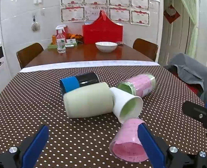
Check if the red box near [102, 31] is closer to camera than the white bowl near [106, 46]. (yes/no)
No.

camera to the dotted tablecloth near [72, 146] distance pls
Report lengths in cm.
21 cm.

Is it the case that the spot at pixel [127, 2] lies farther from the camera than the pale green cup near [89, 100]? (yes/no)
Yes.

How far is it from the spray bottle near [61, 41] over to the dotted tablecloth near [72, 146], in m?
0.79 m.

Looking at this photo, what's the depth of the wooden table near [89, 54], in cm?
78 cm.

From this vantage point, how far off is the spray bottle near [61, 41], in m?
0.81 m.

